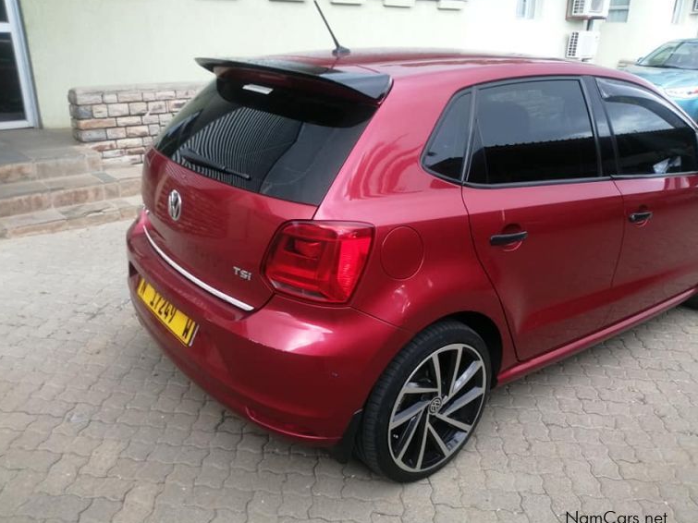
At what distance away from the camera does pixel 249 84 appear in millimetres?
2436

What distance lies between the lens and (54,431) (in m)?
2.68

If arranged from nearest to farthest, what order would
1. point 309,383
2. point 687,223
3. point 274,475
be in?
1. point 309,383
2. point 274,475
3. point 687,223

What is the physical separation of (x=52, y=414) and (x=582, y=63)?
314cm

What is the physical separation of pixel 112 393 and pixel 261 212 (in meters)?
1.52

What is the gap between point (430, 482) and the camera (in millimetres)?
2519

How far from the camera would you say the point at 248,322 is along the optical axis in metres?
2.08

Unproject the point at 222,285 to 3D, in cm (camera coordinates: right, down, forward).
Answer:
(-48, 9, 221)

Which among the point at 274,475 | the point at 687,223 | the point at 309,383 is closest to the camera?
the point at 309,383

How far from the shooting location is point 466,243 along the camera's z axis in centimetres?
226

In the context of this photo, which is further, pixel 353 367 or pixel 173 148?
pixel 173 148

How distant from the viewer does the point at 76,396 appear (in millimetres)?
2924

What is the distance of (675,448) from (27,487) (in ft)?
9.34

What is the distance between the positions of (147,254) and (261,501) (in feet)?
3.84

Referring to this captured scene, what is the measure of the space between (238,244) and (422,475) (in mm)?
1259

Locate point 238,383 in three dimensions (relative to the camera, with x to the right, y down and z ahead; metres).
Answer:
(-0.40, 0.45, 2.14)

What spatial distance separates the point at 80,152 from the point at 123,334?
2.98 metres

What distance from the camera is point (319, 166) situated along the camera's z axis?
206cm

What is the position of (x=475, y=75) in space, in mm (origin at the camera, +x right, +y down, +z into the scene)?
(526, -775, 2440)

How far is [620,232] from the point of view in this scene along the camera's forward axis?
289 cm

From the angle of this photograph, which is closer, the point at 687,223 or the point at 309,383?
the point at 309,383

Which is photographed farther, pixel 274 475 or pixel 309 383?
pixel 274 475

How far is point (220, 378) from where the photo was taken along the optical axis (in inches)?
86.4
